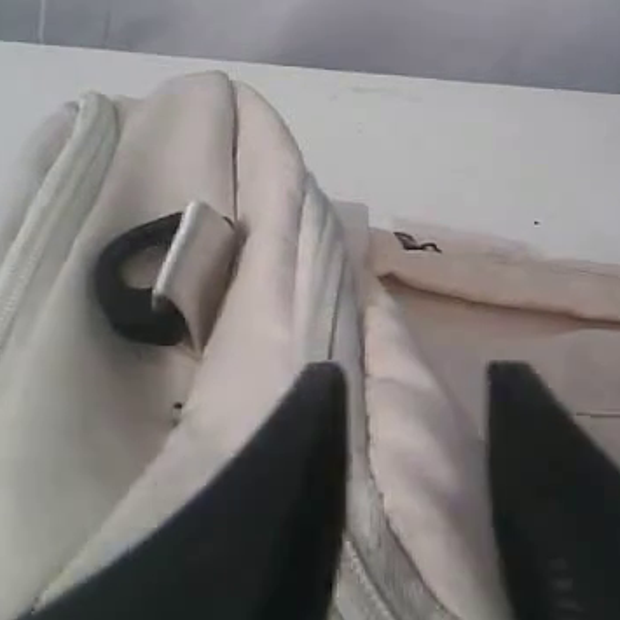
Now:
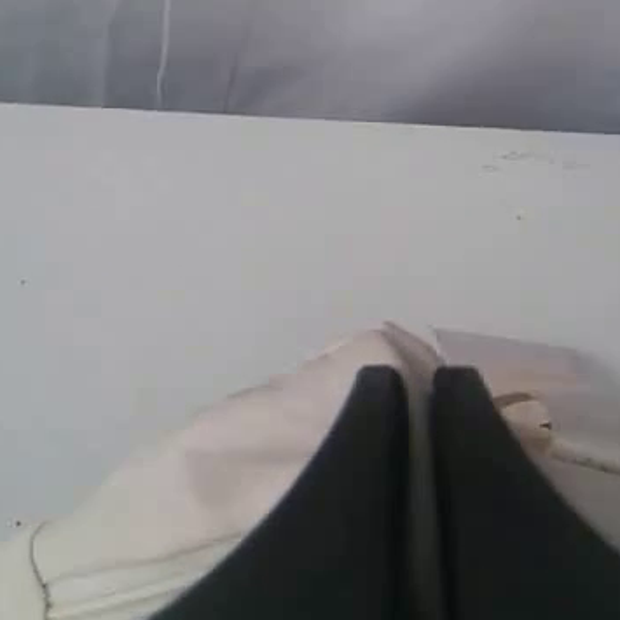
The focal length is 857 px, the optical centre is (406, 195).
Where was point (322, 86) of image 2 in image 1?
[188, 37]
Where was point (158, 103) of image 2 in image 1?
[41, 53]
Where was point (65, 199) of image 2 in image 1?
out of view
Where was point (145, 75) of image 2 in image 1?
[28, 25]
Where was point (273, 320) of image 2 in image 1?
hidden
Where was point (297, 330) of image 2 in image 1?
hidden
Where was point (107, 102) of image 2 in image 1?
out of view
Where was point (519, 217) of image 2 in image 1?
[361, 131]
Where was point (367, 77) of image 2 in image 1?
[227, 28]
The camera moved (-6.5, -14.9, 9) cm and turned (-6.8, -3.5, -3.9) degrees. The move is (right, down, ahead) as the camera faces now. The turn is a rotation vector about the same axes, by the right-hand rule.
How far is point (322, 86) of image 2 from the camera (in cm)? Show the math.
Same point in image 1: (188, 37)
Lens distortion: small
With the camera's turn undone = (188, 37) rotated by (6.8, 3.5, 3.9) degrees = (252, -81)
Disparity in y = -81 - 86 = -167 px
Pixels from centre = -81 - 195 = -276 px
Depth = (focal length * move down - pixels from centre * move ahead) / disparity = (857 * (-14.9) - (-276) * 9) / (-167) = (-12769.3 - (-2484)) / (-167) = -10285.3 / (-167) = 61.6 cm
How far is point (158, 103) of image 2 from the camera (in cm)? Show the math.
Same point in image 1: (41, 53)
Lens distortion: small
With the camera's turn undone = (41, 53) rotated by (6.8, 3.5, 3.9) degrees = (106, -73)
Disparity in y = -73 - 103 = -176 px
Pixels from centre = -73 - 195 = -268 px
Depth = (focal length * move down - pixels from centre * move ahead) / disparity = (857 * (-14.9) - (-268) * 9) / (-176) = (-12769.3 - (-2412)) / (-176) = -10357.3 / (-176) = 58.8 cm
